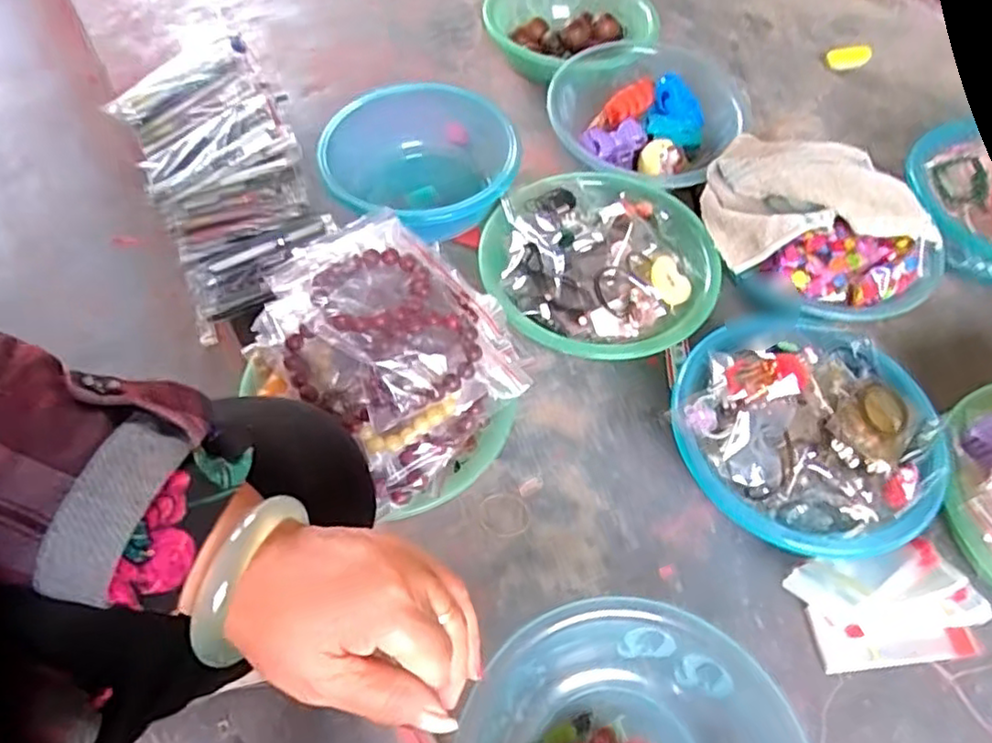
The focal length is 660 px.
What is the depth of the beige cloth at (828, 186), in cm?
68.8
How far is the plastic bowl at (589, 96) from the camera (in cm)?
79.7
